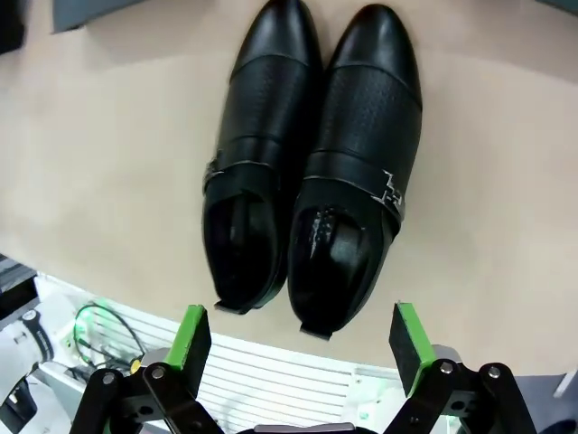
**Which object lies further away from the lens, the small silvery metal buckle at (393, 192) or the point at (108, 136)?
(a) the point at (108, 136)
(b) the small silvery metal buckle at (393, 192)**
(a)

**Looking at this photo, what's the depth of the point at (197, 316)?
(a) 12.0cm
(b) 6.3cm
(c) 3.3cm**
(a)

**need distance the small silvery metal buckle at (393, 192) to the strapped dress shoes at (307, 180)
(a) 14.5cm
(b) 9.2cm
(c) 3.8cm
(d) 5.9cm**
(d)

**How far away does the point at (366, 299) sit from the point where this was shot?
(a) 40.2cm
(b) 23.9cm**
(b)

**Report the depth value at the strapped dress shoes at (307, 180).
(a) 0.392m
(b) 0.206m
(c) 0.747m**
(b)

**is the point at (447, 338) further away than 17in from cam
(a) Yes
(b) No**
(b)

